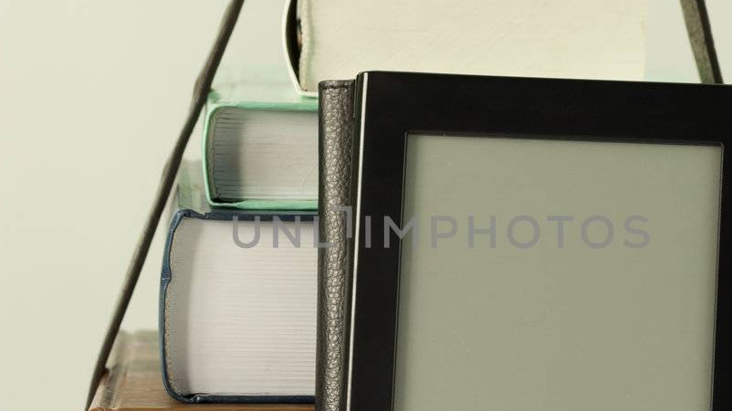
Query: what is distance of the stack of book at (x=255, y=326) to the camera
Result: 28.0 in
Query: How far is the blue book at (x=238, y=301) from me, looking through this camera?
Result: 28.0 in
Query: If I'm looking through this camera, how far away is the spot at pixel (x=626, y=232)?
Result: 26.8 in
